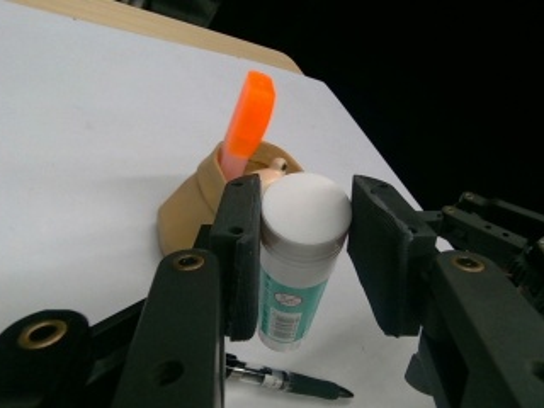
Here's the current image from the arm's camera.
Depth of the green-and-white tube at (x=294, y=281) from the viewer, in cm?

10.8

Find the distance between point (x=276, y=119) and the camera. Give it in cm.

45.0

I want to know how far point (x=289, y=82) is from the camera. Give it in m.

0.545

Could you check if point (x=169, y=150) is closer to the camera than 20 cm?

No

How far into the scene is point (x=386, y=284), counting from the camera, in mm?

77

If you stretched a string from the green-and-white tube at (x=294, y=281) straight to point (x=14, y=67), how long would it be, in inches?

11.3

